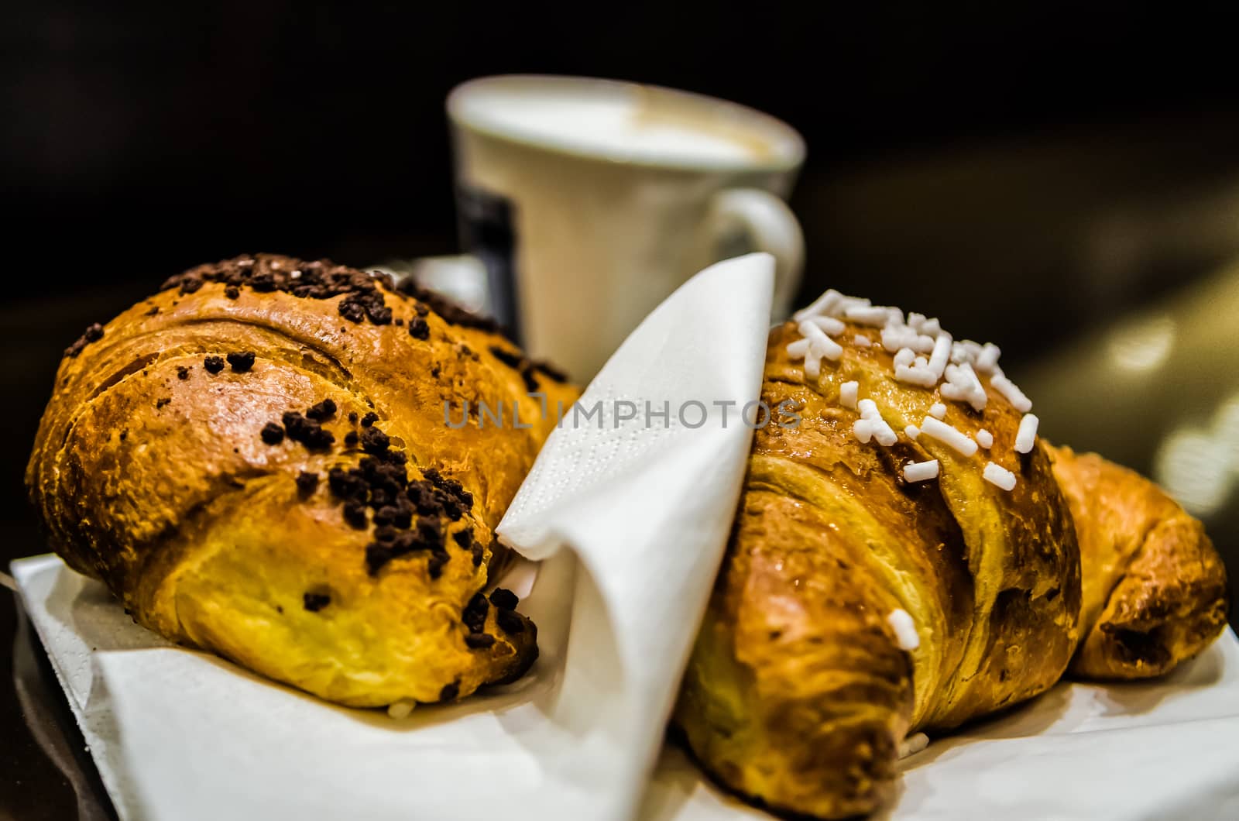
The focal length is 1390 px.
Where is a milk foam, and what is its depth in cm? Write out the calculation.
Location: (611, 127)
Opposite edges: (465, 104), (770, 149)
Span in pixels = sqrt((770 - 465)**2 + (149 - 104)**2) = 308 px
Physical span ~ 9.1 cm
Distance = focal length * physical span / span in pixels = 1390 * 9.1 / 308 = 41.1 cm
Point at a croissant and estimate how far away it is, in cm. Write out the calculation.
Location: (297, 475)
Opposite edges: (56, 382), (536, 631)
Span in pixels = sqrt((536 - 56)**2 + (631 - 382)**2) = 541 px
Physical span ~ 9.3 cm
Distance = focal length * physical span / span in pixels = 1390 * 9.3 / 541 = 23.9 cm
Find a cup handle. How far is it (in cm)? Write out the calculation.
Location: (760, 233)
Opposite edges: (724, 191), (797, 286)
Span in pixels = sqrt((797 - 724)**2 + (286 - 191)**2) = 120 px
Physical span ~ 3.0 cm
Distance = focal length * physical span / span in pixels = 1390 * 3.0 / 120 = 34.8 cm
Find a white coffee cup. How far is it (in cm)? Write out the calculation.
Location: (613, 202)
Opposite edges: (460, 210), (787, 192)
Span in pixels = sqrt((787 - 460)**2 + (210 - 192)**2) = 327 px
Physical span ~ 8.5 cm
Distance = focal length * physical span / span in pixels = 1390 * 8.5 / 327 = 36.1 cm
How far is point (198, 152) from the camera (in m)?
0.48
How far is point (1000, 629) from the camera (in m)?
0.25
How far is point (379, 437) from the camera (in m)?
0.24
